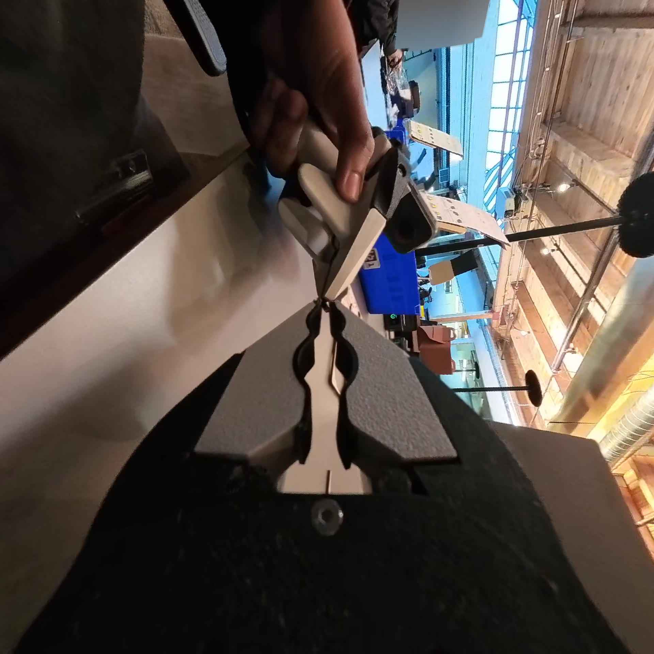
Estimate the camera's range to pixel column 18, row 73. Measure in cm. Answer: 7.8
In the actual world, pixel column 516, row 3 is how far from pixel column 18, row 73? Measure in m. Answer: 7.479
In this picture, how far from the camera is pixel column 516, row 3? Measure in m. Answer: 4.451
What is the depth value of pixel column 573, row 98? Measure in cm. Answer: 430.5
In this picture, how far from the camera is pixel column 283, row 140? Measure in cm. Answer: 17.2
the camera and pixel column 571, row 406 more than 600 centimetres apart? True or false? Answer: False
